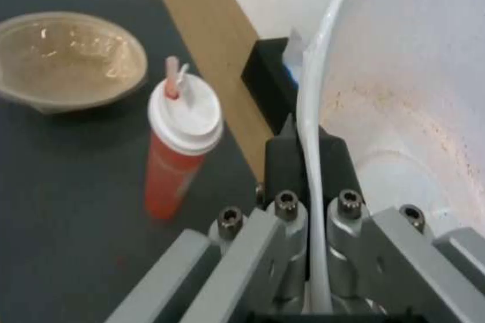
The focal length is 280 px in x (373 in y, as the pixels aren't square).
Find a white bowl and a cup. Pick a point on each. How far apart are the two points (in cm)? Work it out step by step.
White bowl: at (65, 61), depth ≈ 47.3 cm
Cup: at (186, 121), depth ≈ 32.3 cm
Difference in the image plane ≈ 26.6 cm
Depth difference = 47.3 - 32.3 = 15.0 cm
Straight-line distance = √(difference in the image plane² + depth difference²) = √(26.6² + 15.0²) = 30.5 cm
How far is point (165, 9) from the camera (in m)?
0.700
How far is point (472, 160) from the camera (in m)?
0.197
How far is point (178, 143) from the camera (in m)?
0.321
